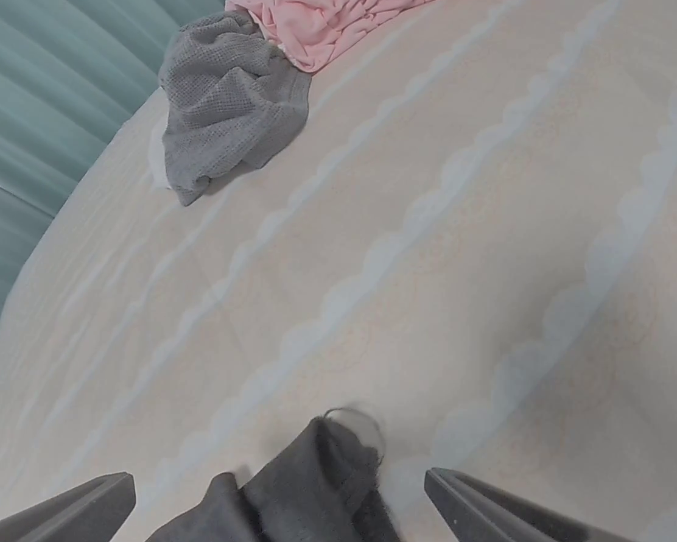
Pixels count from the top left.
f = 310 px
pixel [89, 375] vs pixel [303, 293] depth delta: 6 cm.
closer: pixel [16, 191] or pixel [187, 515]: Pixel [187, 515].
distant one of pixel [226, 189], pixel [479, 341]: Pixel [226, 189].
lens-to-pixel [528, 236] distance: 13 cm.
